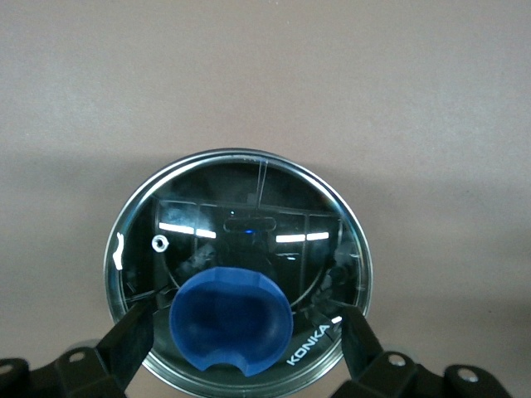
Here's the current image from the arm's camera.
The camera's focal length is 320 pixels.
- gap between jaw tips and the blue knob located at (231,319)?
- approx. 10 mm
